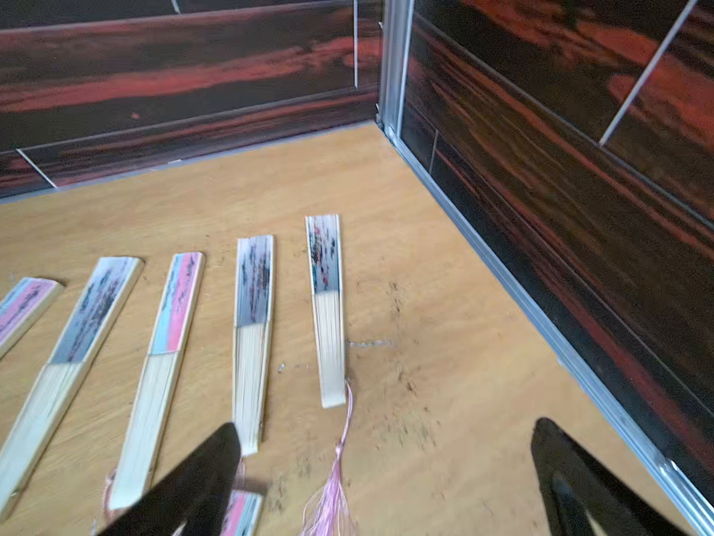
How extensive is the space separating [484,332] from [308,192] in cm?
28.2

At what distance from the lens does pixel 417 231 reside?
382 mm

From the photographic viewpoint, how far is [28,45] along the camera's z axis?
0.344 meters

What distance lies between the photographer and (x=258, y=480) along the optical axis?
230 mm

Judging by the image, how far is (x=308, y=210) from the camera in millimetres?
399

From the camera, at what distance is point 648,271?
0.233m

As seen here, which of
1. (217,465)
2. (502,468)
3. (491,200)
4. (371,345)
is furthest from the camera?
(491,200)

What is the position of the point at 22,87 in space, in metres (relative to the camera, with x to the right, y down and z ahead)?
(-0.380, -0.192, 0.367)

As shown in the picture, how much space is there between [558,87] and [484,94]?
0.313 feet

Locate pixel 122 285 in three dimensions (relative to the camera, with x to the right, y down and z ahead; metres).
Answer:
(-0.241, 0.017, 0.326)

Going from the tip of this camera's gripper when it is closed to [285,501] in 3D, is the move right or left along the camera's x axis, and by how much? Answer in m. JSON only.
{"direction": "left", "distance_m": 0.058}

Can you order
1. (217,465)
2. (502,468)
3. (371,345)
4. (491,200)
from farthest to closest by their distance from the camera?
(491,200), (371,345), (502,468), (217,465)

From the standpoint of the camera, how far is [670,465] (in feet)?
0.836

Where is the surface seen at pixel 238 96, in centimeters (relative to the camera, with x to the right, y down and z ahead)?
(-17.3, -23.4, 45.1)

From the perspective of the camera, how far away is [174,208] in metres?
0.399

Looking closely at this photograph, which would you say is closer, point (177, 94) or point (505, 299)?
point (505, 299)

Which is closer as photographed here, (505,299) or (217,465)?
(217,465)

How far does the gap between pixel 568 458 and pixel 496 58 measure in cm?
36.5

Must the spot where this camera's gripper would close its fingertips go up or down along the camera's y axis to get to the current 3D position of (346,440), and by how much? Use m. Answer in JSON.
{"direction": "down", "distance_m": 0.081}

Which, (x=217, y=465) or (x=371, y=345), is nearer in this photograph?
(x=217, y=465)

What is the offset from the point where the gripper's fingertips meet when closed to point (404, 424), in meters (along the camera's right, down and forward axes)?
(0.034, 0.073, 0.157)

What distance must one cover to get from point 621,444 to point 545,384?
6.9cm

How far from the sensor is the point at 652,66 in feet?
0.642

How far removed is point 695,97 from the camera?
18.0 cm

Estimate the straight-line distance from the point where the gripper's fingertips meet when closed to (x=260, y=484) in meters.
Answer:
0.184

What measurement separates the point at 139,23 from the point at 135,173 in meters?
0.169

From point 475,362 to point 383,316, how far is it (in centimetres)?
9.9
